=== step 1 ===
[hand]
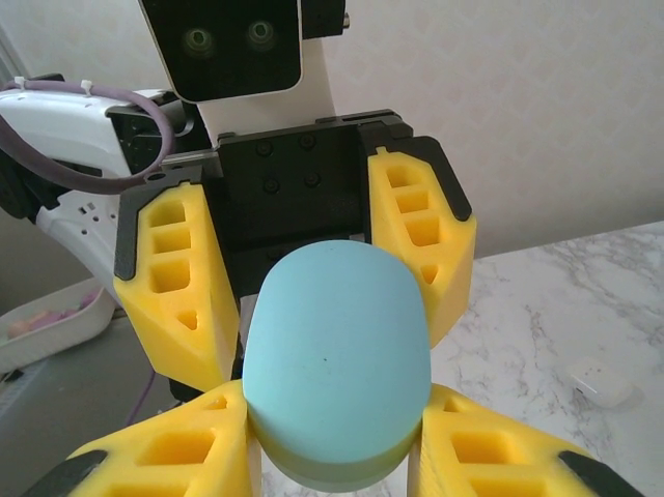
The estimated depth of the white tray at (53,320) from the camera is 78.3cm.
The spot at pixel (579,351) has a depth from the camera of 48.2cm.
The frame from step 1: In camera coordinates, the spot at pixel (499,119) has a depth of 64.4cm.
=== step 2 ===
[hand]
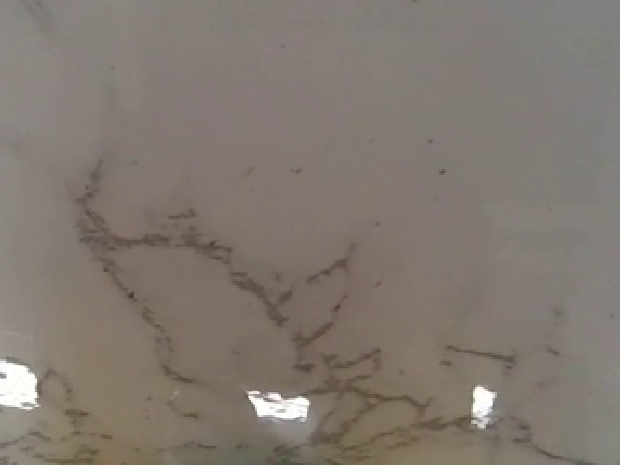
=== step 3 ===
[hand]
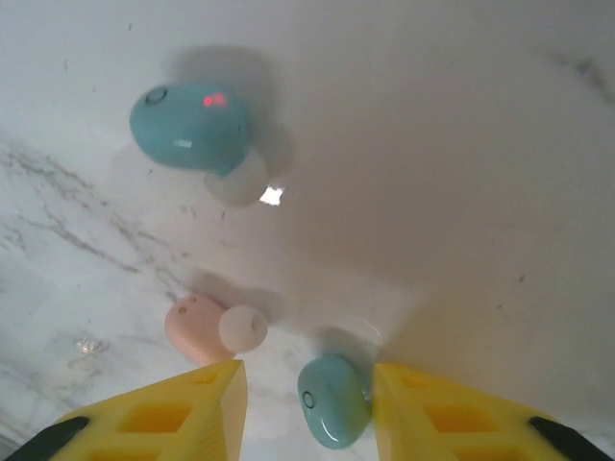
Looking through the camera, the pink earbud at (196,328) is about 9.6cm away.
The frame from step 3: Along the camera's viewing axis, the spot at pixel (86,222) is 10.8cm out.
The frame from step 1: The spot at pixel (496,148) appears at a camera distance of 66.7cm.
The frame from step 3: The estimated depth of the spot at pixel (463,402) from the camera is 7.0cm.
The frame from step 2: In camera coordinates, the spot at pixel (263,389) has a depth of 8.5cm.
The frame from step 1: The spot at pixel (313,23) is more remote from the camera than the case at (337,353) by 4.5cm.
